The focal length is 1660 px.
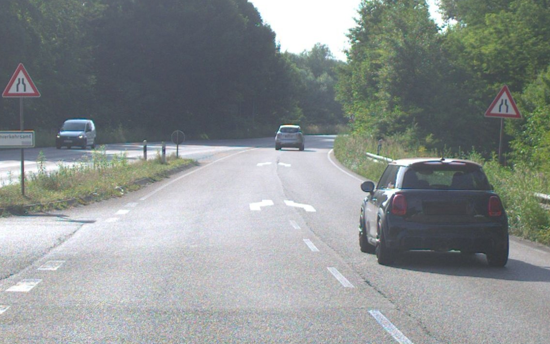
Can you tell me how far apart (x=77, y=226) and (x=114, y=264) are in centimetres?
811

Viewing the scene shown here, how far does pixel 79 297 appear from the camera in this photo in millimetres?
16516

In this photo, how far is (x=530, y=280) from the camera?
786 inches

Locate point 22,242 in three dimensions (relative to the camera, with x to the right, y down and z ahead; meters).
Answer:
(-3.78, 1.04, 24.69)

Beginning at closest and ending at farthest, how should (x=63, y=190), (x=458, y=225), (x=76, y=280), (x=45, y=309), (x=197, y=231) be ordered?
(x=45, y=309)
(x=76, y=280)
(x=458, y=225)
(x=197, y=231)
(x=63, y=190)

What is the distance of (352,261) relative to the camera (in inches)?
880

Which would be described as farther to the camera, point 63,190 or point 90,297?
point 63,190

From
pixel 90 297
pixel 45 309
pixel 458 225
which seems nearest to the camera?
pixel 45 309

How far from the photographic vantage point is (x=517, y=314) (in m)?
15.8

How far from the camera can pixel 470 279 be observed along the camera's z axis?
19944 millimetres

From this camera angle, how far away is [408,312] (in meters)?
16.0

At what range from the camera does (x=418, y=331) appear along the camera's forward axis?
14.2 metres

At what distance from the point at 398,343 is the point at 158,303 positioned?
3.46 m

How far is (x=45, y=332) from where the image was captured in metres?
13.5

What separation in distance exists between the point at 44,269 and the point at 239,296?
145 inches

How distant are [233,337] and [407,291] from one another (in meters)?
5.10

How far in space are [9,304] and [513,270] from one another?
8.17 m

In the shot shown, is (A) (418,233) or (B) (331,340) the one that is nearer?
(B) (331,340)

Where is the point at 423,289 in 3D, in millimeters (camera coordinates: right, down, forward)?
(1645, 1290, 18359)

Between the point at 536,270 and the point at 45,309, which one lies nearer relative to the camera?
the point at 45,309

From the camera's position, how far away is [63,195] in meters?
36.7

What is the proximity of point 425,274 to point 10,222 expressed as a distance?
11.7 meters

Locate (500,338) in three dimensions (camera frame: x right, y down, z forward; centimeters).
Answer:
(189, 138, 1391)
